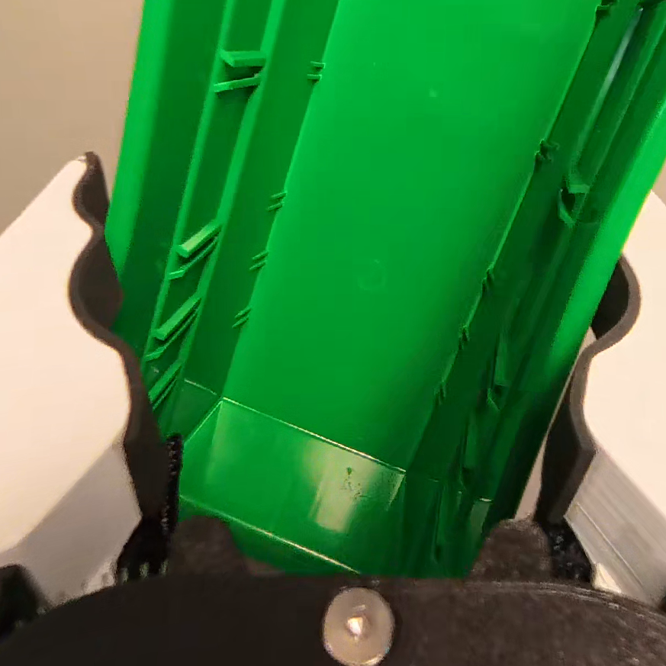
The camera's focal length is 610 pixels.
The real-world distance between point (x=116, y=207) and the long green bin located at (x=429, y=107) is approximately 10.0 cm.
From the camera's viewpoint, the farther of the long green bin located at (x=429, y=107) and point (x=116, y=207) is the long green bin located at (x=429, y=107).
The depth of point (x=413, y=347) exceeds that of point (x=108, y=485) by 13.4 cm.
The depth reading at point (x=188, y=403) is 20.8 cm.
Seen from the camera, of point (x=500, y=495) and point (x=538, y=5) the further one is point (x=538, y=5).
